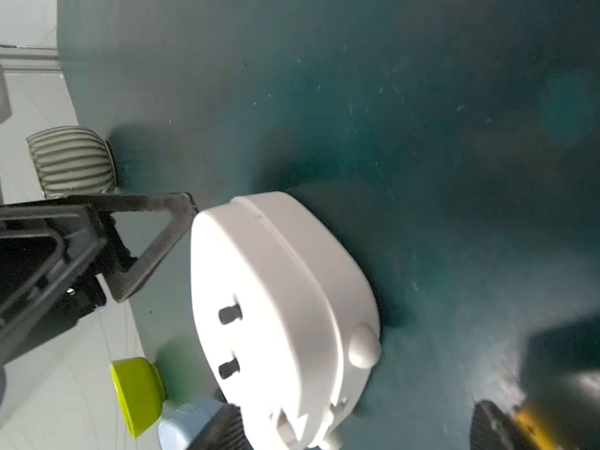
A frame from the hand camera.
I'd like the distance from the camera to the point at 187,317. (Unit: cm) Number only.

36.8

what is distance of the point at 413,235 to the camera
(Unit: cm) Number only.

11.5

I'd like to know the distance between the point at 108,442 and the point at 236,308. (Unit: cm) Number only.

71.0

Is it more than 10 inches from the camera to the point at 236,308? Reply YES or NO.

NO

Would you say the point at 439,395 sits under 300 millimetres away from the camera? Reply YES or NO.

YES

